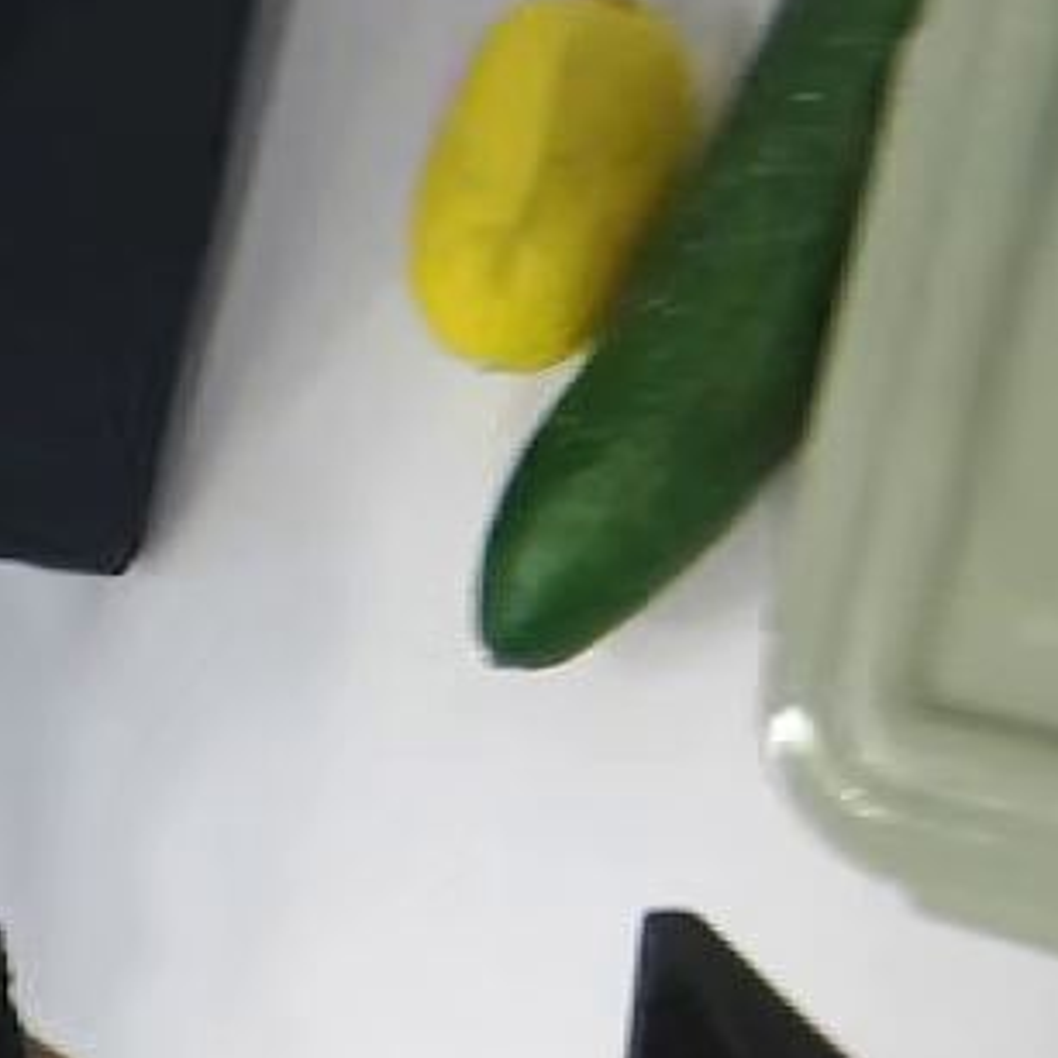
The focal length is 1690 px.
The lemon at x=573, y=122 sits 295mm from the camera.
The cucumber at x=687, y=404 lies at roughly 276mm from the camera.
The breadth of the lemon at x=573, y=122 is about 42mm.
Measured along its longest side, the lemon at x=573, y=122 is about 67mm.
